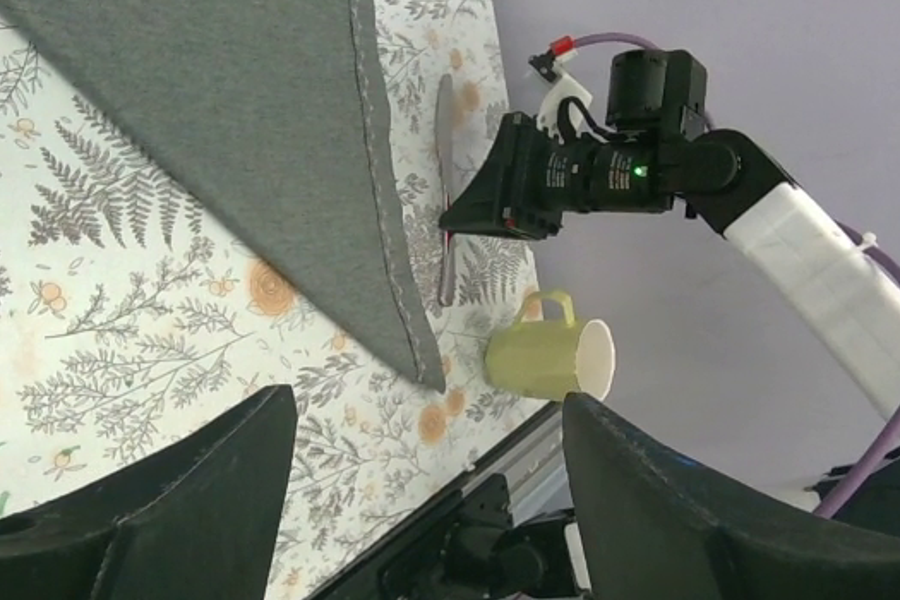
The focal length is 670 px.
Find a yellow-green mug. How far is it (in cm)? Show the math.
Pixel: (539, 359)
Edges: (489, 345), (612, 345)
Apparent span = 612 - 489 = 123 px
Actual span ≈ 12.2 cm
Distance from the camera = focal length · actual span / apparent span = 670 · 12.2 / 123 = 66.5 cm
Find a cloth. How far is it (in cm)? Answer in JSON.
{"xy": [211, 24], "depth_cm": 44.9}
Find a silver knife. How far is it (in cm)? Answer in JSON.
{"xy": [443, 117], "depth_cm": 65.1}
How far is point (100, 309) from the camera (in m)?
0.392
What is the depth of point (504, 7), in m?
0.732
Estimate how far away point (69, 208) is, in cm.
37.8
